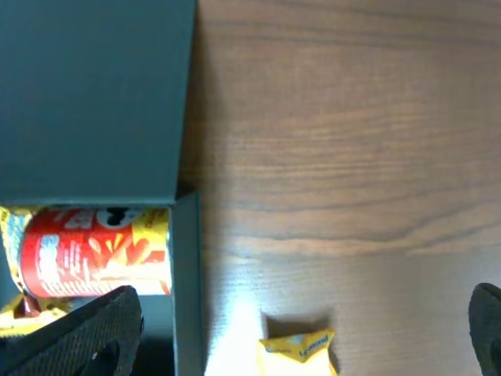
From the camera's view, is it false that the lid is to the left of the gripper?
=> No.
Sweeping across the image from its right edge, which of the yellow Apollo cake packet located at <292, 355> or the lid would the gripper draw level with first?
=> The yellow Apollo cake packet.
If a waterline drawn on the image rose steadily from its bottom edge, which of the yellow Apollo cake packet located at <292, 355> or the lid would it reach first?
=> The yellow Apollo cake packet.
